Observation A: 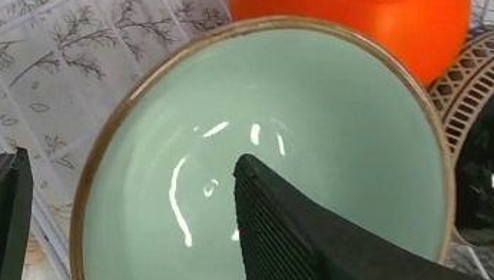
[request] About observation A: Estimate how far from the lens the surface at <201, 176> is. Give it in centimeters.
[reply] 19.6
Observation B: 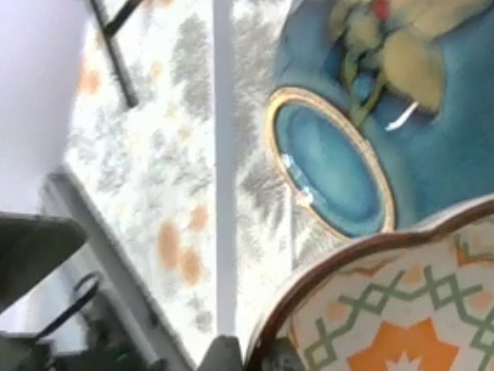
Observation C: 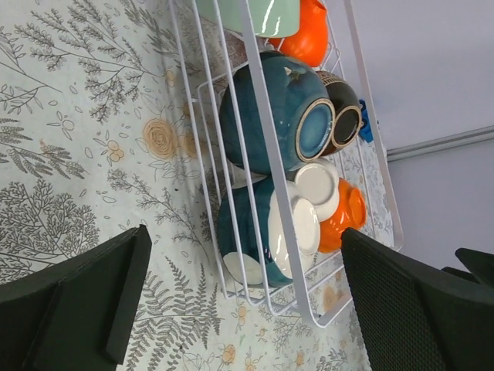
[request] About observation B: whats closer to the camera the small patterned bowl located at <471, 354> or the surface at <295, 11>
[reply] small patterned bowl located at <471, 354>
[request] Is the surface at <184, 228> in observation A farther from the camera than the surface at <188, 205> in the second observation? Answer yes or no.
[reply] no
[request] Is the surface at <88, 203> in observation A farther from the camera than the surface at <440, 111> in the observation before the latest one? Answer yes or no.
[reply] no
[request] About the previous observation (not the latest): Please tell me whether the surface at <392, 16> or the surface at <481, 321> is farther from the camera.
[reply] surface at <392, 16>
